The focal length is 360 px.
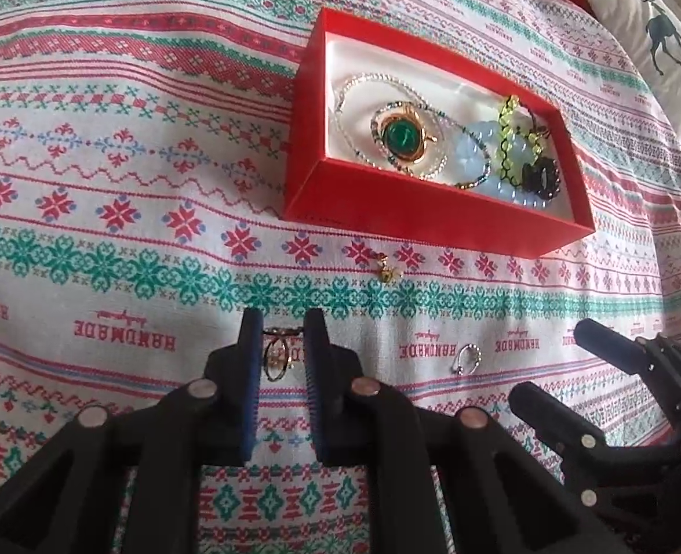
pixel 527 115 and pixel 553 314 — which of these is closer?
pixel 527 115

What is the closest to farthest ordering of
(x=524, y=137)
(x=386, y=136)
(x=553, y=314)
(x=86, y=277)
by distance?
1. (x=86, y=277)
2. (x=386, y=136)
3. (x=524, y=137)
4. (x=553, y=314)

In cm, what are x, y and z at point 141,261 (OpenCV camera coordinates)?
(-7.5, -0.4, 12.0)

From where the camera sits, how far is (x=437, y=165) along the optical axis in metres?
0.16

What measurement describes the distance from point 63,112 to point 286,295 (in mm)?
137

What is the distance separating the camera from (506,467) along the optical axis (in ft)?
0.20

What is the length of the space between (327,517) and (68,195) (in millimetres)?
179

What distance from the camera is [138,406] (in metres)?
0.12

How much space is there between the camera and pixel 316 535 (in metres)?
0.13

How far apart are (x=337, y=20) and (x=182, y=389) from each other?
171 millimetres

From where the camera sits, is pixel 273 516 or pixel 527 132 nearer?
pixel 273 516

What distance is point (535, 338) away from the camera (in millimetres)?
205

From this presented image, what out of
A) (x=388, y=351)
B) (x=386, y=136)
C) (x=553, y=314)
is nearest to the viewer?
(x=386, y=136)

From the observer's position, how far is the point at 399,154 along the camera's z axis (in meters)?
0.14

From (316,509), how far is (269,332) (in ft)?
0.28

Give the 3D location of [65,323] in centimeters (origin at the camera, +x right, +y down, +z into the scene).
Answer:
(-10.2, 2.2, 10.5)

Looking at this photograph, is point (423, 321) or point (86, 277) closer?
point (86, 277)

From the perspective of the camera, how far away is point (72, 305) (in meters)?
0.11

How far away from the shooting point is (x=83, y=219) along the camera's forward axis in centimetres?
11.2

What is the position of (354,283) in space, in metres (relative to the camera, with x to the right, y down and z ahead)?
(0.007, 0.003, 0.167)

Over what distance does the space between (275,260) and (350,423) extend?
0.316 feet

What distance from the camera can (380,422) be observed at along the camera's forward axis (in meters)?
0.07
